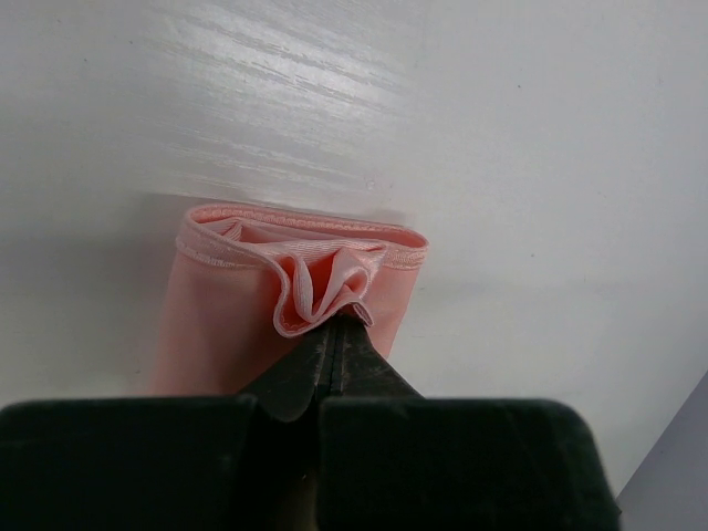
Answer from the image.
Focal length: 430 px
Prompt: distance from camera to the napkin @ <222, 321>? Tell me briefly.
Response: Estimated at 12.6 centimeters.

Prompt: The point at <152, 120> or the point at <184, 379>, farther from camera? Tell me briefly.
Response: It's the point at <184, 379>.

Prompt: Can you estimate how far the point at <549, 326> is from the napkin @ <222, 321>? Tell me briefly.
Response: I'd say 20.3 centimeters.

Prompt: Tell me how far into the scene the point at <670, 154> sits, measured from the camera. Tell me briefly.
Response: Roughly 23.7 centimeters from the viewpoint.

Prompt: Depth to the point at <135, 32>, please. Tell me briefly.
Response: I'd estimate 9.1 centimeters.

Prompt: What's the distance from my viewpoint to the point at <549, 326>? Tell me briefly.
Response: I'd say 25.8 centimeters.

Prompt: Check: the point at <497, 55> nearer than 20 centimeters to camera?
Response: yes

